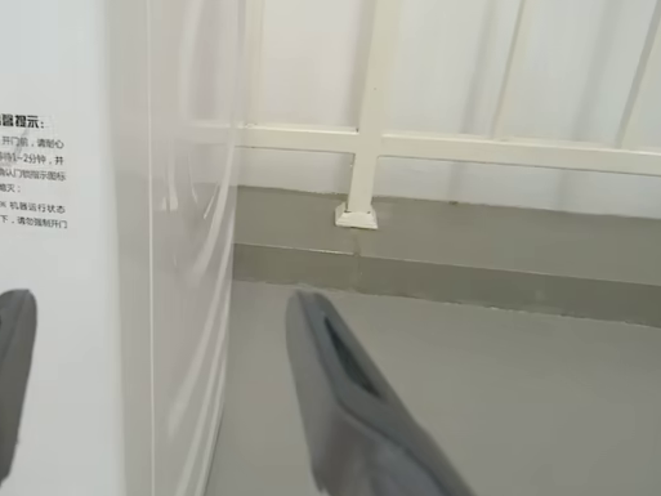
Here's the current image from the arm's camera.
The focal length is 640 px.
**How far away from the viewer does the spot at (x=558, y=101) sit (m)? No need to be exact. Number only.**
1.3

**How far from the camera would you say the spot at (x=334, y=53) is (m)? No need to be exact. Number only.**
1.2

**I need to know which is nearer the camera, the spot at (x=396, y=436) or the spot at (x=293, y=161).**
spot at (x=396, y=436)

**Report the depth value at the spot at (x=473, y=88). [m] No need to be exact. Number only.**
1.3

**Taking depth into account, what's the distance between the spot at (x=293, y=161) and the spot at (x=396, y=436) (m)? No need to be exact. Number only.**
1.2

**depth of the spot at (x=472, y=240)
[m] No need to be exact. Number only.**
1.3

**Let me check the distance from the spot at (x=472, y=240) to the spot at (x=473, y=88). [m] No need to be exact. Number only.**
0.3

